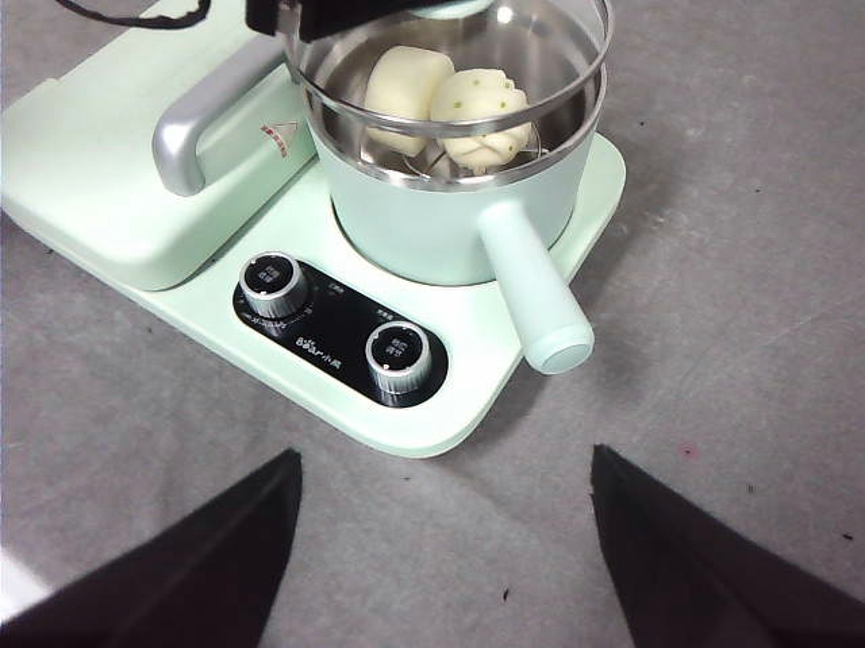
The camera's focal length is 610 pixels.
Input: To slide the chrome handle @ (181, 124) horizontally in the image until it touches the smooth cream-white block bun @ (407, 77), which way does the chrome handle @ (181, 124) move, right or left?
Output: right
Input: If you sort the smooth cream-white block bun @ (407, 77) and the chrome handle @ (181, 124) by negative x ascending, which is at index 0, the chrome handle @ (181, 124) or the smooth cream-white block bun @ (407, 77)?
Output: the smooth cream-white block bun
